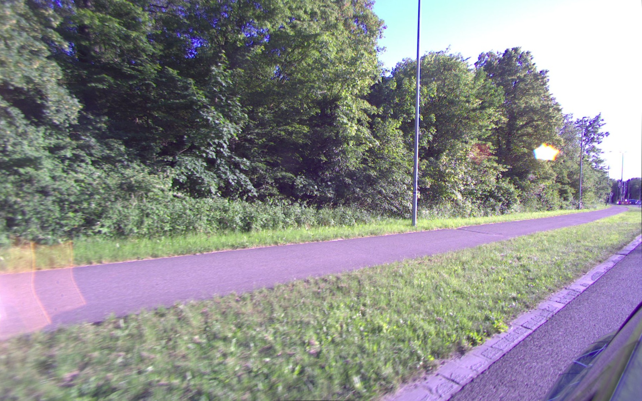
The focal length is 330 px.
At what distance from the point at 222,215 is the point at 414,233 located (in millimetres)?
6763

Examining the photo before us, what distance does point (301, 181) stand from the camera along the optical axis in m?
12.5

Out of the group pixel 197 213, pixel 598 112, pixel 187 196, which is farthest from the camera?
pixel 598 112

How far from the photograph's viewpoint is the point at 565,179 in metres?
36.3

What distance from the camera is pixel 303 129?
14990mm

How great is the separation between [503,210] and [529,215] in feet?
5.74

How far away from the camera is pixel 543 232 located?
13490mm

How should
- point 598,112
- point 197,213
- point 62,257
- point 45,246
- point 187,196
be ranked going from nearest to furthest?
point 62,257
point 45,246
point 197,213
point 187,196
point 598,112

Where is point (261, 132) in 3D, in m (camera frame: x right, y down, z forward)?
(-2.03, -2.27, 12.16)

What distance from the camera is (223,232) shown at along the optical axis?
359 inches

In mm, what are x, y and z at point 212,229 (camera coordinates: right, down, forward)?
(-2831, 868, 9029)

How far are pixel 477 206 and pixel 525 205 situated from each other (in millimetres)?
8760

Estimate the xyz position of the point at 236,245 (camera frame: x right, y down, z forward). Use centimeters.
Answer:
(-192, 111, 793)

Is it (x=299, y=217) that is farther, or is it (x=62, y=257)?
(x=299, y=217)

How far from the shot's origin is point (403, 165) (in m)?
14.7

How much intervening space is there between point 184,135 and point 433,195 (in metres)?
12.5

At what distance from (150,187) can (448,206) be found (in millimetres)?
14906

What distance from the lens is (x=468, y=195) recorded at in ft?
67.8

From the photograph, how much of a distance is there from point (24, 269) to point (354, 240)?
728 centimetres

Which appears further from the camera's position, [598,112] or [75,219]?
[598,112]

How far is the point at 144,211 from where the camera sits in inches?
312

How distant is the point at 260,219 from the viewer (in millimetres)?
9784

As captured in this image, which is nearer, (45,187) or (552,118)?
(45,187)
